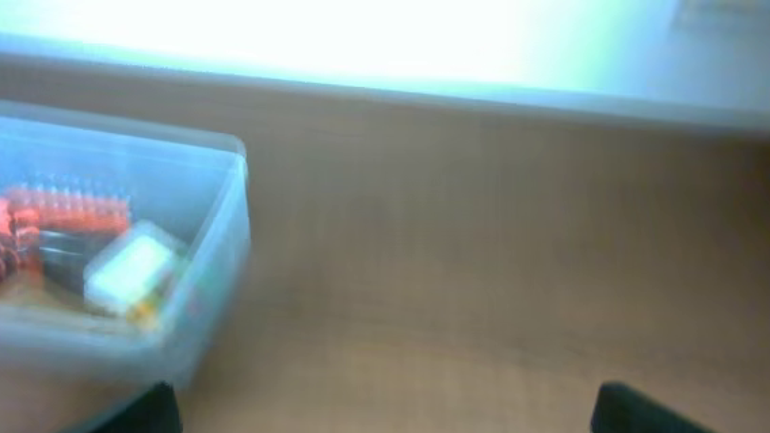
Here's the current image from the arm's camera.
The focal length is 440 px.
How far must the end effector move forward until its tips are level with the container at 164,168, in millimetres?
Approx. 314 mm
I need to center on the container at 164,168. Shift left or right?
Left
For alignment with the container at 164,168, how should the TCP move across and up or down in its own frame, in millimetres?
Left by 198 mm, down by 32 mm
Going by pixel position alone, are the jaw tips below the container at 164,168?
Yes
